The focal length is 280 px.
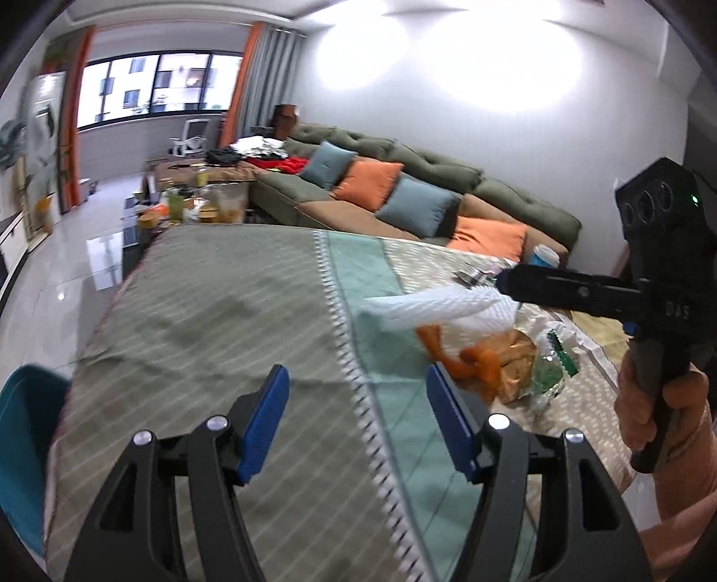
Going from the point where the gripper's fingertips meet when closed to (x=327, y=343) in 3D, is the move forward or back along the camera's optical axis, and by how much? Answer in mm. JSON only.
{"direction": "forward", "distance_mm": 71}

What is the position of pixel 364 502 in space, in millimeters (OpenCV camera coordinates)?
(3, 106, 115)

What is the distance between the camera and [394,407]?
17.6cm

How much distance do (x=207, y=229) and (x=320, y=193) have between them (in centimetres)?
166.2

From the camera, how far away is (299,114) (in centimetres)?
281.5

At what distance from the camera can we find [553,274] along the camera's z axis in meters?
0.121

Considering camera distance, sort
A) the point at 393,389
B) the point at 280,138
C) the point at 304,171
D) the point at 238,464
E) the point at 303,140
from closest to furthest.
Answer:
1. the point at 238,464
2. the point at 393,389
3. the point at 304,171
4. the point at 303,140
5. the point at 280,138

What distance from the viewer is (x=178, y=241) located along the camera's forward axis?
26.8 centimetres

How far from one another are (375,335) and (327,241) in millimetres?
161

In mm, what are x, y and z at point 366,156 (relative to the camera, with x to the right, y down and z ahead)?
(50, -1106, 1960)

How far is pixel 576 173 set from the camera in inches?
45.48

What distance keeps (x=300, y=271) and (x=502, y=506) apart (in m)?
0.253

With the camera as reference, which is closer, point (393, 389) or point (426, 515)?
point (426, 515)

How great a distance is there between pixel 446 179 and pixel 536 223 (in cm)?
62.6

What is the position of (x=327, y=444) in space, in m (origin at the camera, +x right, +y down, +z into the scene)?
(-0.018, 0.081, 0.137)

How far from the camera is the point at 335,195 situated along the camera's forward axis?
72.50 inches

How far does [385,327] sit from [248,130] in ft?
11.716

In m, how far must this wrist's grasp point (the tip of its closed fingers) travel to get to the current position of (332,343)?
0.076

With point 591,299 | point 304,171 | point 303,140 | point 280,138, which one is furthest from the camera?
point 280,138

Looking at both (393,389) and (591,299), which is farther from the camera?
(393,389)

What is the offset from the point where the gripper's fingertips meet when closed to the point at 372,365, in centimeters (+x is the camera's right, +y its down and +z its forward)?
(1.0, 1.5, 7.0)

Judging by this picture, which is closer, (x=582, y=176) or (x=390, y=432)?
(x=390, y=432)

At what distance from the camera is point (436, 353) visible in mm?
221

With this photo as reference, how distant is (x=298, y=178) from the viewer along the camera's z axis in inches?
79.84

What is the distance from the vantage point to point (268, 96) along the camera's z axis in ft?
8.730

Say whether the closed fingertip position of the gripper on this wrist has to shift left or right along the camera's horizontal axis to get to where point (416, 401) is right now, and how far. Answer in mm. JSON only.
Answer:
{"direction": "right", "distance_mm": 41}

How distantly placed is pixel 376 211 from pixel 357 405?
1.668 metres
